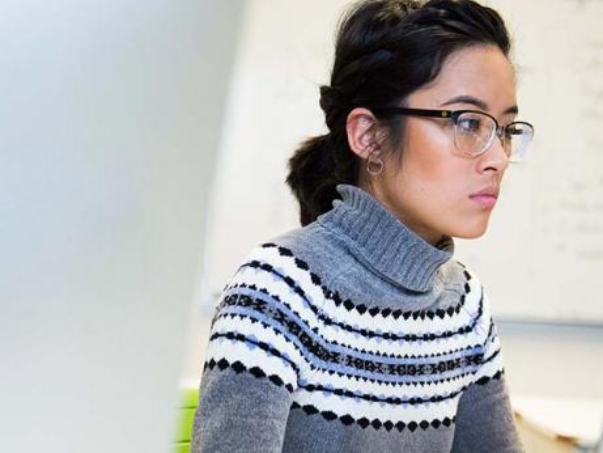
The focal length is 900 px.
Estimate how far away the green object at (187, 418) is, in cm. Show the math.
Edge pixels: (190, 387), (185, 442)
Physical size ~ 6.3 cm
Size in the image = sqrt((190 - 185)**2 + (442 - 387)**2) = 55 px
Distance from the camera = focal length * physical size / size in the image = 900 * 6.3 / 55 = 103.1 cm
